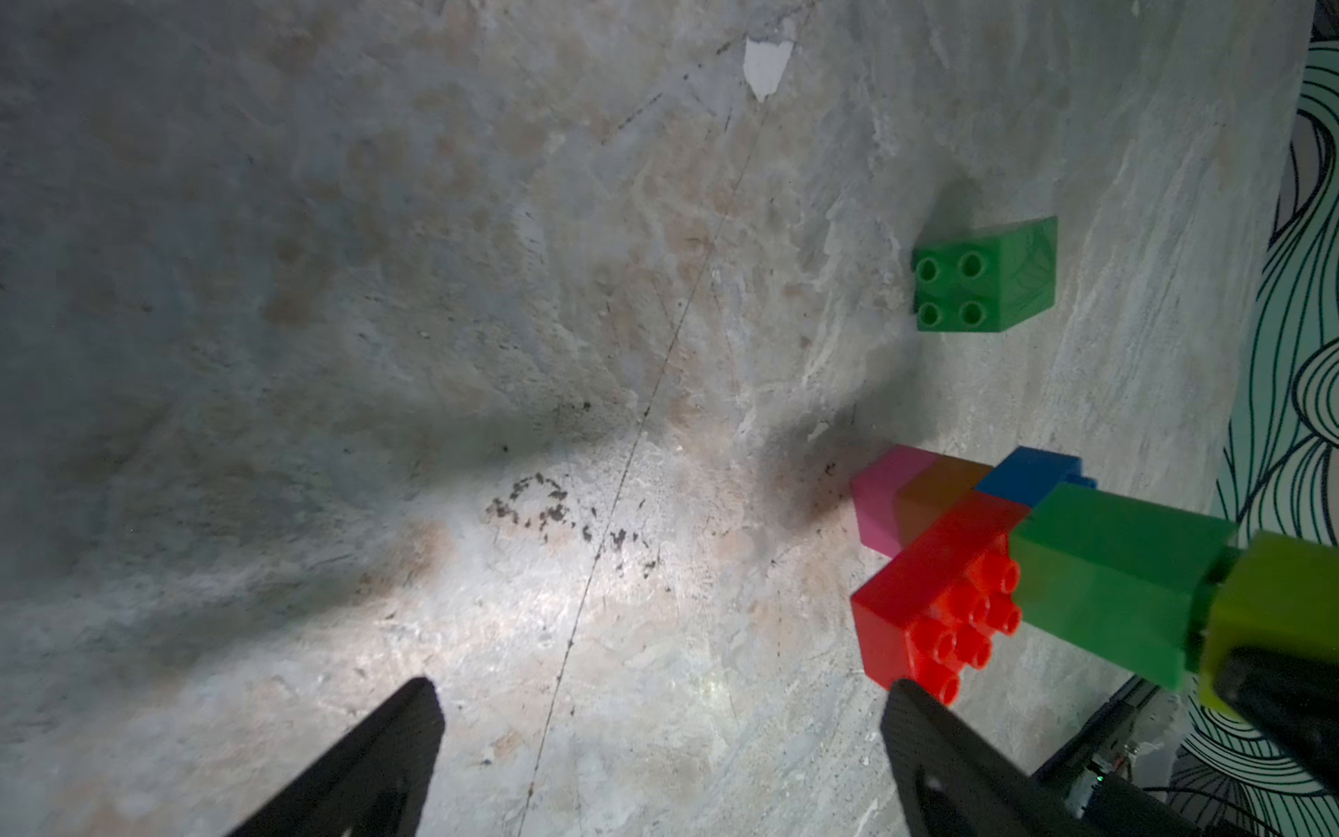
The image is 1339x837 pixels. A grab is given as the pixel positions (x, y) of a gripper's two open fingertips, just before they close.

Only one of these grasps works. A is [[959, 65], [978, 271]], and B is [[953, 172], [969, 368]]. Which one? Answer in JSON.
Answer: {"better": "B", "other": "finger_hits_object"}

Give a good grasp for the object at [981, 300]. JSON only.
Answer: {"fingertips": [[958, 204], [960, 348]]}

